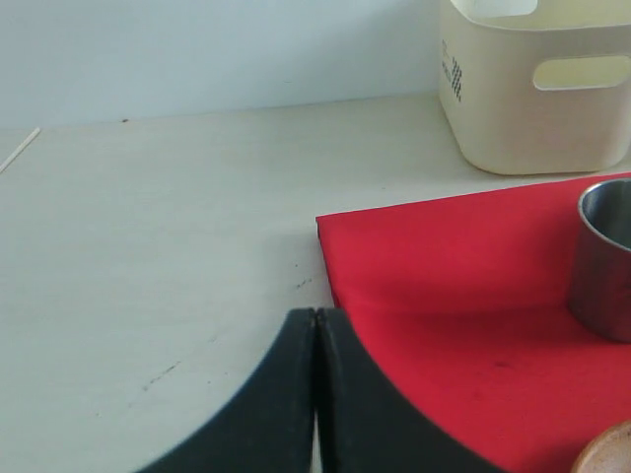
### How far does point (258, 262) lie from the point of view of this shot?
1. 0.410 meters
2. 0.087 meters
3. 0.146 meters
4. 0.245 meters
1. 0.410 meters

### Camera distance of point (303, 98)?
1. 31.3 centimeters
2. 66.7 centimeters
2. 66.7 centimeters

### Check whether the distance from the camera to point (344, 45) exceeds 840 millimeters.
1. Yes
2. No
2. No

